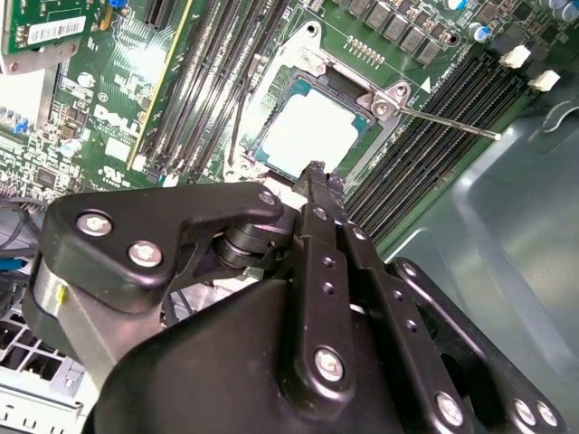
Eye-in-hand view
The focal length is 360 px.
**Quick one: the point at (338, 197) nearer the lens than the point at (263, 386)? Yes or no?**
no

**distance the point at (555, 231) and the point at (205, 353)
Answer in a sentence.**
The segment joining the point at (555, 231) and the point at (205, 353) has a length of 16 cm.

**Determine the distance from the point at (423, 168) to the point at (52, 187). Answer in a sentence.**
Measured in 3D, the distance from the point at (423, 168) to the point at (52, 187) is 24 cm.

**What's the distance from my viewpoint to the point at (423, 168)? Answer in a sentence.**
The estimated depth of the point at (423, 168) from the camera is 21 cm.

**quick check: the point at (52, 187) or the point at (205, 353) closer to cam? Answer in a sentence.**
The nearer to the camera, of the point at (52, 187) and the point at (205, 353), is the point at (205, 353).

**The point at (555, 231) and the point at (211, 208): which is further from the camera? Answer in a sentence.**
Measured from the camera, the farther of the point at (555, 231) and the point at (211, 208) is the point at (555, 231).

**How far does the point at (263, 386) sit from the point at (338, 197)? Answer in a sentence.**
The segment joining the point at (338, 197) and the point at (263, 386) has a length of 10 cm.

